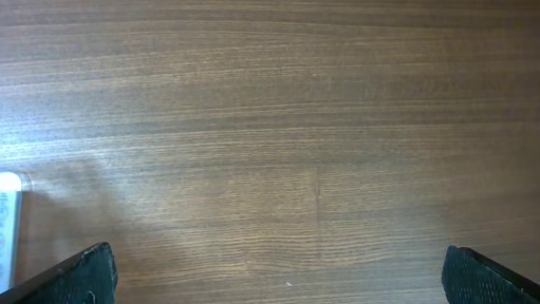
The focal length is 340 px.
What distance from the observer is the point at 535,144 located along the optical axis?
37.3cm

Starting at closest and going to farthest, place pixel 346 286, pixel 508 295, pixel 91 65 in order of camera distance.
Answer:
pixel 508 295 < pixel 346 286 < pixel 91 65

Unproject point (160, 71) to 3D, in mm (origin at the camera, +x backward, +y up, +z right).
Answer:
(-382, 90, -121)

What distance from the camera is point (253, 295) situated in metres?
0.346

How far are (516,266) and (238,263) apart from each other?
11.49 inches

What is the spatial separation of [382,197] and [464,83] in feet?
0.553

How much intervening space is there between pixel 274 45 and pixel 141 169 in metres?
0.198

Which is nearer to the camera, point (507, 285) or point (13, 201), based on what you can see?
point (507, 285)

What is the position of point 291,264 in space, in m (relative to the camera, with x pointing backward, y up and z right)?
(-0.351, -0.113, 0.022)

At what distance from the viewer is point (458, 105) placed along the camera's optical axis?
14.93 inches

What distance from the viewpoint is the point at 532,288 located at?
6.5cm

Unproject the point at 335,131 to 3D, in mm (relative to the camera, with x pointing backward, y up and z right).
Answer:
(-373, 23, 72)

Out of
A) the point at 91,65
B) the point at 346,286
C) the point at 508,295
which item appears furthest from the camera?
the point at 91,65

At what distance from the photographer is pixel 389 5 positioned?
1.307 ft

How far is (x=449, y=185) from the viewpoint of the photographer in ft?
1.196

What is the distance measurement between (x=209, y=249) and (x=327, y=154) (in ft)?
0.510

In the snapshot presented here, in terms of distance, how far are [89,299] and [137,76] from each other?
0.334 m

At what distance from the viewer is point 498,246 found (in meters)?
0.354

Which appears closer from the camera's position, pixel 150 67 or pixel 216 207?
pixel 216 207

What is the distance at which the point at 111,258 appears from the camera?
95mm

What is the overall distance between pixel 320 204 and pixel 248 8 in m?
0.238

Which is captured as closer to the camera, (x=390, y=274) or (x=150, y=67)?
(x=390, y=274)

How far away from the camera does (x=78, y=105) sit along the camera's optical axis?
375 mm
